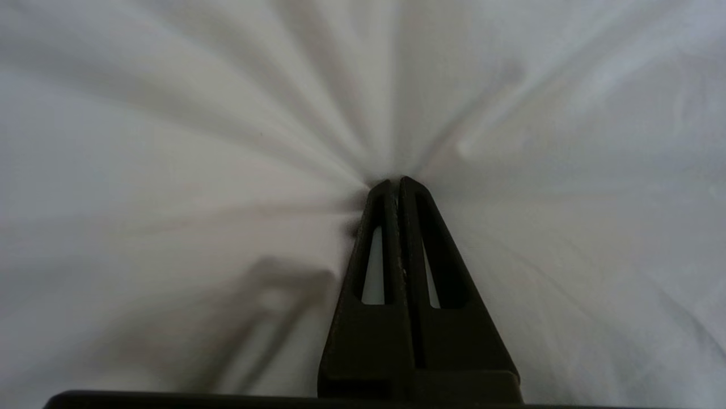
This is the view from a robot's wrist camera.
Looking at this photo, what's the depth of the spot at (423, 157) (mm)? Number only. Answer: 138
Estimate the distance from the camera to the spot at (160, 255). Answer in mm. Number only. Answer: 134
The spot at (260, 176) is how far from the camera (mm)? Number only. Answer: 143
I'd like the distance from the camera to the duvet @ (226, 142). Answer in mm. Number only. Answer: 139
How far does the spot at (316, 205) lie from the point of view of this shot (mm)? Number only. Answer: 147
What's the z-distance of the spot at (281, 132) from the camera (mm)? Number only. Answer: 142
